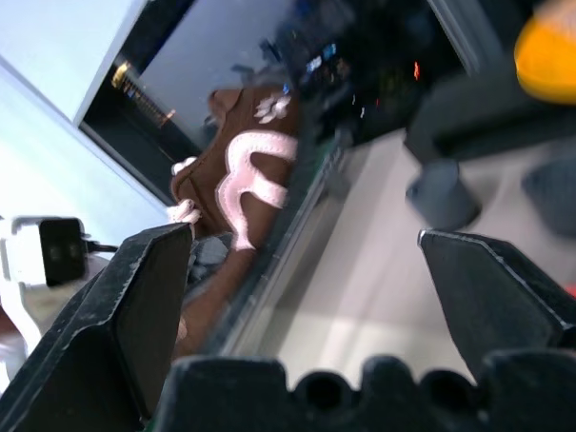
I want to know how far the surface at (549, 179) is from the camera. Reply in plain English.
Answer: Close to 0.314 m.
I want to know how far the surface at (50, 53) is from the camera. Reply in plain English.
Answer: Close to 1.154 m.
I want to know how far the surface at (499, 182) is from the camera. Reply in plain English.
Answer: Close to 0.430 m.
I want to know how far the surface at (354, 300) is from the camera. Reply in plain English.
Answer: Close to 0.464 m.
